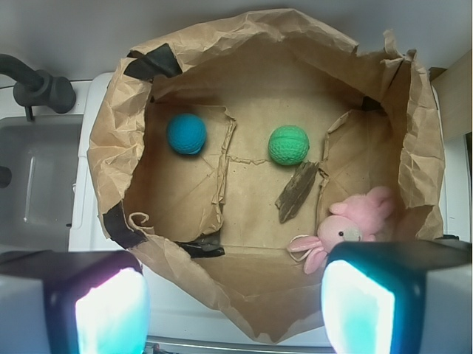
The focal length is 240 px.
After rotating the image 360 degrees, does the blue ball at (x=186, y=133) appear to the left of the green ball at (x=287, y=144)? Format: JSON
Answer:
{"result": "yes"}
Say the pink plush bunny is blown leftward. Does it drift toward the edge or the middle of the image? Format: JSON
Answer:
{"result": "the middle"}
Nudge the wood chip at (x=297, y=190) a little leftward in the picture: are the blue ball at (x=186, y=133) and the wood chip at (x=297, y=190) then closer together or further apart? Format: JSON
Answer:
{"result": "closer together"}
Which way should the pink plush bunny slide to reach the nearer side edge of the photo, right or left? Format: JSON
Answer:
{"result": "right"}
If this photo were rotated 180 degrees, which would then sit nearer the top edge, the blue ball at (x=186, y=133) or the pink plush bunny? Format: JSON
Answer:
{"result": "the pink plush bunny"}
